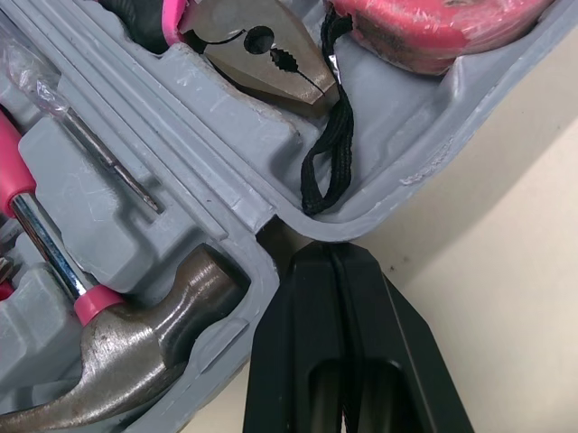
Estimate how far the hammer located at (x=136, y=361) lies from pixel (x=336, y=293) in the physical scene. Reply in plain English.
The distance separating pixel (x=336, y=293) and the hammer located at (x=136, y=361) is roughly 62 mm.
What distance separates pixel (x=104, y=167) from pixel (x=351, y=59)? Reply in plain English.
Straight-line distance, pixel (x=104, y=167) to pixel (x=351, y=59): 87 mm.
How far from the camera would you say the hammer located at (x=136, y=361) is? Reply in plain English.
Measured from the camera, the hammer located at (x=136, y=361) is 96 mm away.
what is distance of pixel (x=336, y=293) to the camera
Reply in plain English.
The depth of pixel (x=336, y=293) is 72 mm.
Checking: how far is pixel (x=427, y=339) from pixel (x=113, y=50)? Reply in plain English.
Pixel (x=113, y=50) lies at a distance from pixel (x=427, y=339) of about 131 mm.
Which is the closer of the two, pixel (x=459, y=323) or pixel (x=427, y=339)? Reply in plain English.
Of the two, pixel (x=459, y=323) and pixel (x=427, y=339), the one nearest the camera is pixel (x=427, y=339).
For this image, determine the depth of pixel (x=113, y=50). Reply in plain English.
Pixel (x=113, y=50) is at a depth of 122 mm.
